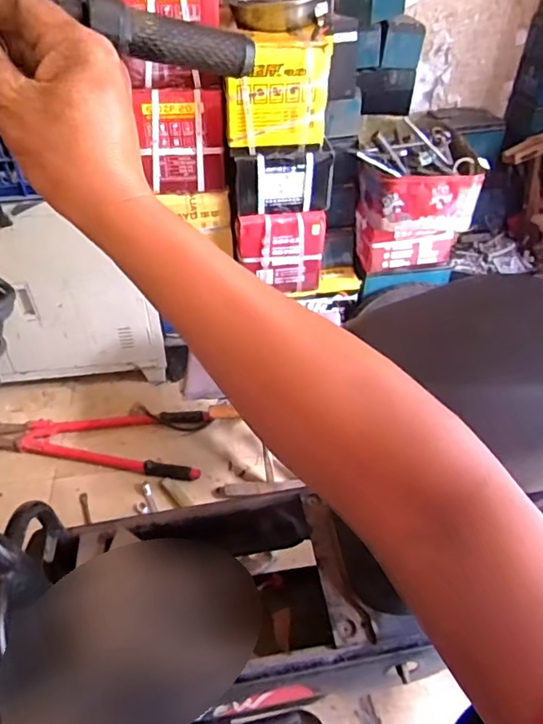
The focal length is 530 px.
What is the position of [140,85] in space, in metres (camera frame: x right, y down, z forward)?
(-0.256, -0.540, 1.014)

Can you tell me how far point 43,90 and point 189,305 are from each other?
13.7 cm

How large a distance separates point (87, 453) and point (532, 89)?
1.58m

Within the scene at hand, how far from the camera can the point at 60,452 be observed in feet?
4.27

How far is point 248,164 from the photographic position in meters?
1.08

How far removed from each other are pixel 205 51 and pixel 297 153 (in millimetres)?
698

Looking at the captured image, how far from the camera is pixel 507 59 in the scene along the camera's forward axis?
1573 mm

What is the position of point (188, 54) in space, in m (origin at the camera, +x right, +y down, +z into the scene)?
(-0.067, -0.247, 0.419)

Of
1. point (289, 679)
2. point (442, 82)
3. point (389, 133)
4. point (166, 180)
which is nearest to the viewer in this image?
point (289, 679)

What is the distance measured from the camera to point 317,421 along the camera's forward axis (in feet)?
0.97

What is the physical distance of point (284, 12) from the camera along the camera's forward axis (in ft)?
3.32

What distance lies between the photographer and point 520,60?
1564 millimetres

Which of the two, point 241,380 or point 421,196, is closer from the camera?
point 241,380

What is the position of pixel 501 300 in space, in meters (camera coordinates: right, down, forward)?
(0.221, -0.060, 0.511)

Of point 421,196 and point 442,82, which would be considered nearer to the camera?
point 421,196

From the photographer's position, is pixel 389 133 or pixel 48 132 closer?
pixel 48 132

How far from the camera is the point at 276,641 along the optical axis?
33.24 inches

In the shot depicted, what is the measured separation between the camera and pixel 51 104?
0.910 feet

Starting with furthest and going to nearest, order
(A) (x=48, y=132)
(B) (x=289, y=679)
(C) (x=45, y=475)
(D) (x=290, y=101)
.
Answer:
(C) (x=45, y=475) → (D) (x=290, y=101) → (B) (x=289, y=679) → (A) (x=48, y=132)

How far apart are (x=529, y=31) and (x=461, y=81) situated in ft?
0.68

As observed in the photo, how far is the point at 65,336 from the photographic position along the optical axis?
4.303 feet

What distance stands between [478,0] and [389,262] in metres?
0.80

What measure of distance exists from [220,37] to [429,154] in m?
0.95
